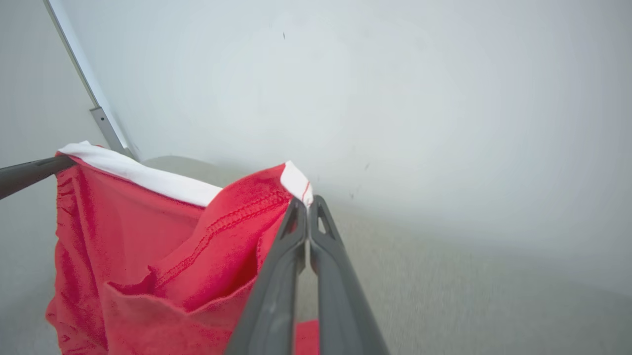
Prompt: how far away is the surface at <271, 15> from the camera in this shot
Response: That's 44.8 centimetres.

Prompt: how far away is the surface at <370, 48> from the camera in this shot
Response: That's 39.0 centimetres.

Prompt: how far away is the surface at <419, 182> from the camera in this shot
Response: That's 46.5 centimetres.

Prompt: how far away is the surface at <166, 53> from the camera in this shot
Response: That's 65.3 centimetres.

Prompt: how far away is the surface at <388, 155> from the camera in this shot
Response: That's 47.0 centimetres.

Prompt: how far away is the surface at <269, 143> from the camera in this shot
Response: That's 62.2 centimetres.

